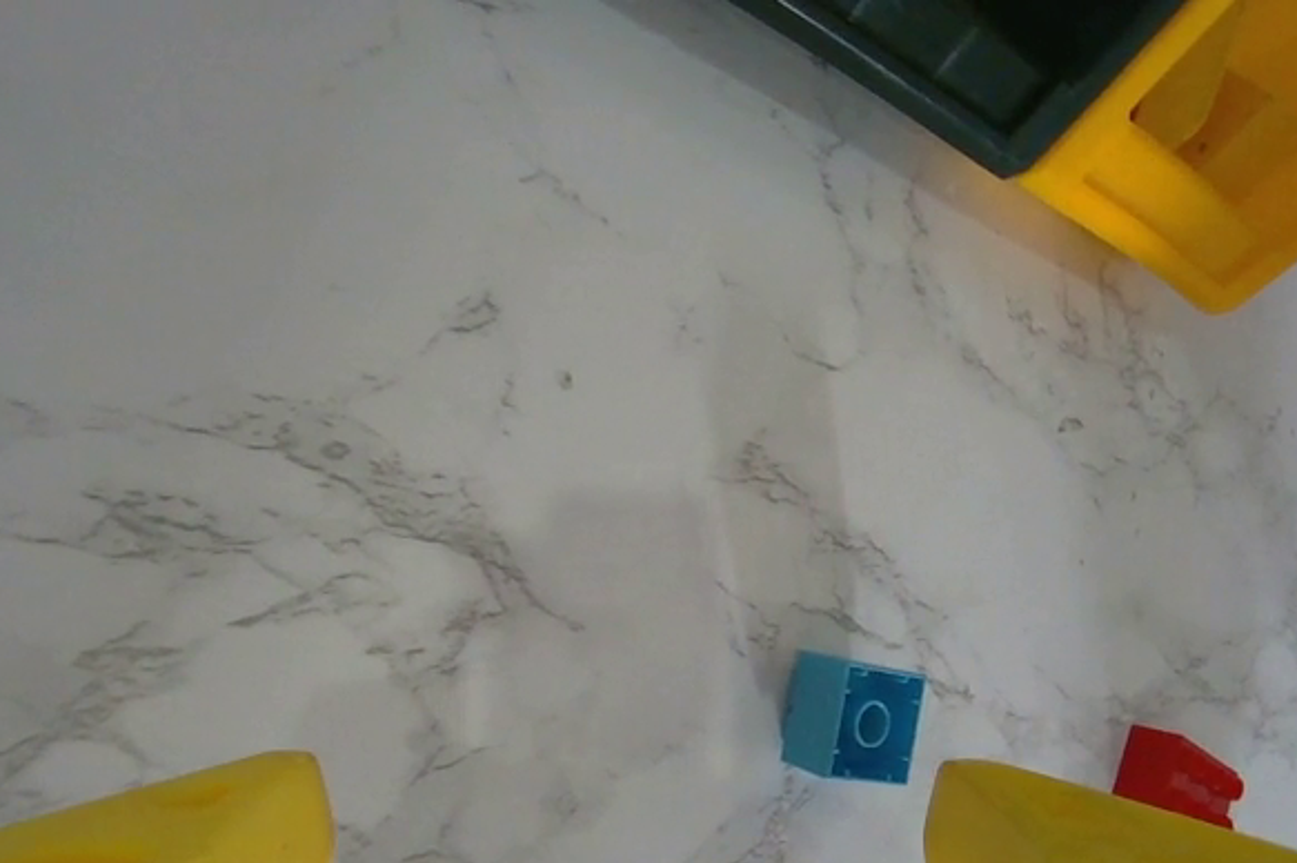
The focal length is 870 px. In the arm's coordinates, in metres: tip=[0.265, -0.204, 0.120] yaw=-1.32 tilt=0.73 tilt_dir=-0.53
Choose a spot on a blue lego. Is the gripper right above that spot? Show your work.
Blue lego: at (855, 719)
Where the gripper would land: (360, 655)
Gap right in the image: about 0.126 m
Gap up in the image: about -0.024 m
Image right, in the arm's axes = (cos(yaw), sin(yaw)) = (cos(-1.32), sin(-1.32)) = (0.248, -0.969)
Image up, in the arm's axes = (-sin(yaw), cos(yaw)) = (0.969, 0.248)
Move = gap right * image right + gap up * image up = 0.126 * (0.248, -0.969) + (-0.024) * (0.969, 0.248) = (0.008, -0.128) m
Goal = tip + move = (0.265, -0.204) + (0.008, -0.128) = (0.273, -0.332) m
Length of the move = sqrt(0.008^2 + (-0.128)^2) = 0.128 m
Lined up (within 0.02 m)? 0.128 >= 0.02, so no
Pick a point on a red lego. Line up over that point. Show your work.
Red lego: at (1175, 777)
Where the gripper would land: (360, 655)
Gap right in the image: about 0.295 m
Gap up in the image: about -0.066 m
Image right, in the arm's axes = (cos(yaw), sin(yaw)) = (cos(-1.32), sin(-1.32)) = (0.248, -0.969)
Image up, in the arm's axes = (-sin(yaw), cos(yaw)) = (0.969, 0.248)
Move = gap right * image right + gap up * image up = 0.295 * (0.248, -0.969) + (-0.066) * (0.969, 0.248) = (0.009, -0.302) m
Goal = tip + move = (0.265, -0.204) + (0.009, -0.302) = (0.274, -0.506) m
Length of the move = sqrt(0.009^2 + (-0.302)^2) = 0.302 m
Lined up to begin with (within 0.02 m)? 0.302 >= 0.02, so no
